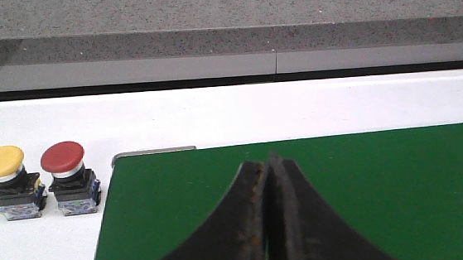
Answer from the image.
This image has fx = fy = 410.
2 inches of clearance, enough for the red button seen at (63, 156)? yes
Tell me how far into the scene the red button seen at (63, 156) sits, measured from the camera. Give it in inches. About 15.3 inches.
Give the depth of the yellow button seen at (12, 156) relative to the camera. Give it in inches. 15.3 inches from the camera.
